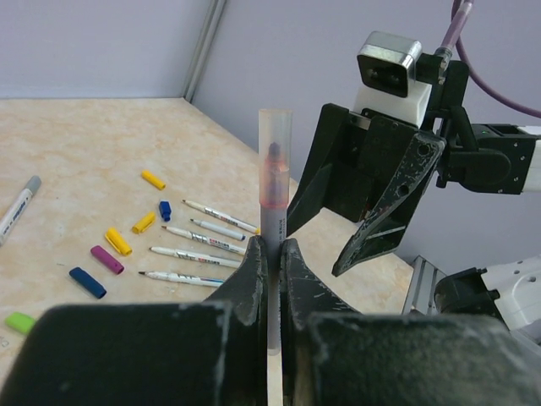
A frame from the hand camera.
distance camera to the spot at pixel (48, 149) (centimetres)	48.1
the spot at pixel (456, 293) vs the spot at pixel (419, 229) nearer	spot at pixel (456, 293)
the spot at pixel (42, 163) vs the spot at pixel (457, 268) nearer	spot at pixel (42, 163)
